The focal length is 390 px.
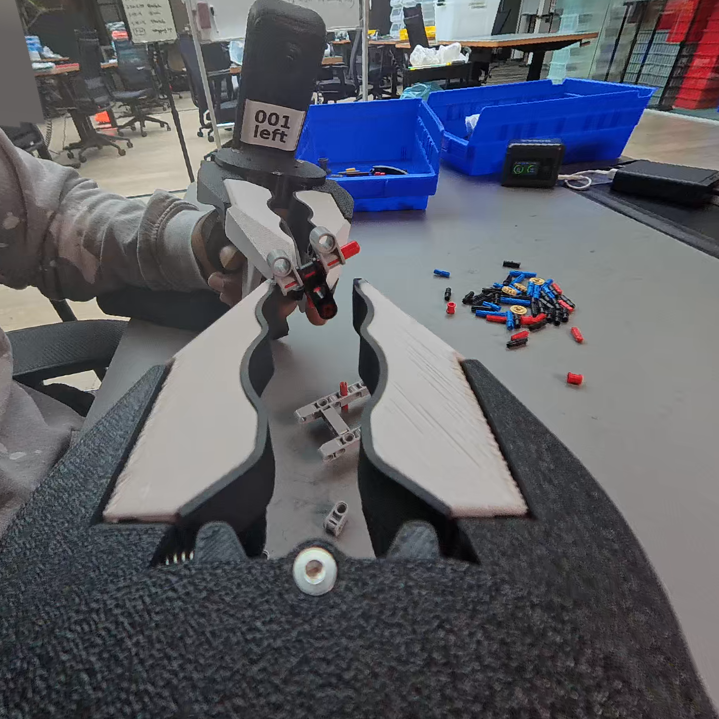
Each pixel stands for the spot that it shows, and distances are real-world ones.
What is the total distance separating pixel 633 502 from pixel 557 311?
0.166 m

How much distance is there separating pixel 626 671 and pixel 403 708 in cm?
2.8

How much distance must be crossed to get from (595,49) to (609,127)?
5.798 meters

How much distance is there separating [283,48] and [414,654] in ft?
0.872

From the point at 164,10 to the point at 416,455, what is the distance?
2.594 m

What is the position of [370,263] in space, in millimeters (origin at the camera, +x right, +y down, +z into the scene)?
(9, -108, 422)

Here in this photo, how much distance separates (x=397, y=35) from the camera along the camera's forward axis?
4591 millimetres

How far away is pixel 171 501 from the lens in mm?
64

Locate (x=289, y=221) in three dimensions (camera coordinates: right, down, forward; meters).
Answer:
(-0.042, -0.081, 0.215)

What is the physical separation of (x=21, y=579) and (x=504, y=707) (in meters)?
0.063

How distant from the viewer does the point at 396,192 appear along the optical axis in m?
0.501

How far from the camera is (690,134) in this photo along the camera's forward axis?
3.391 m

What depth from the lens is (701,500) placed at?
227 mm

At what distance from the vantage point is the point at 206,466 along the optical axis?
69mm

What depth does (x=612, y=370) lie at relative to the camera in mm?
297

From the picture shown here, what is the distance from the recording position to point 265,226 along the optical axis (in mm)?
169

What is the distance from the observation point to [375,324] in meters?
0.110

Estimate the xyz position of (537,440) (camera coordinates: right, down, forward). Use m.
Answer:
(0.034, 0.015, 0.081)
